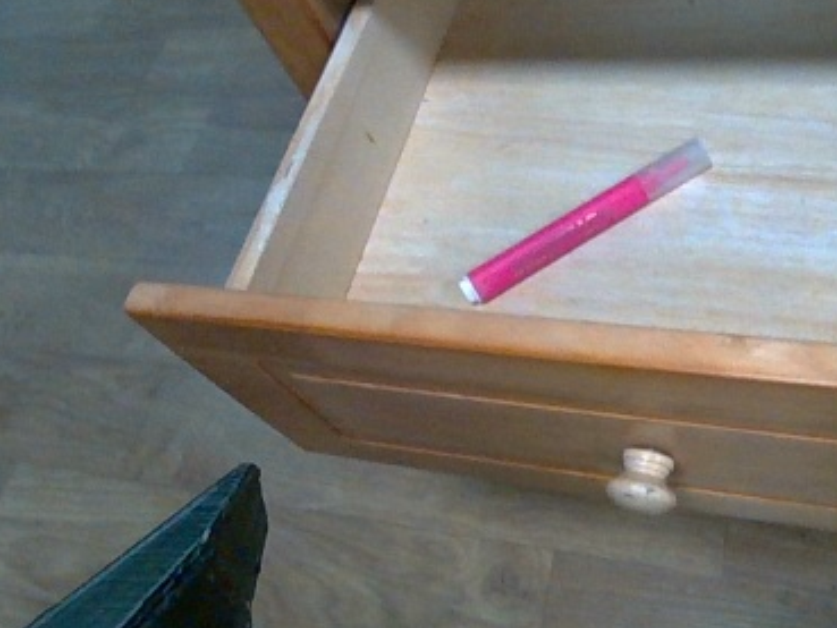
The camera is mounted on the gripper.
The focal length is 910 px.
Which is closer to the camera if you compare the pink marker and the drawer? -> The drawer, it seems.
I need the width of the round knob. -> The round knob: about 2.2 cm.
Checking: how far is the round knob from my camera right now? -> Close to 31.3 cm.
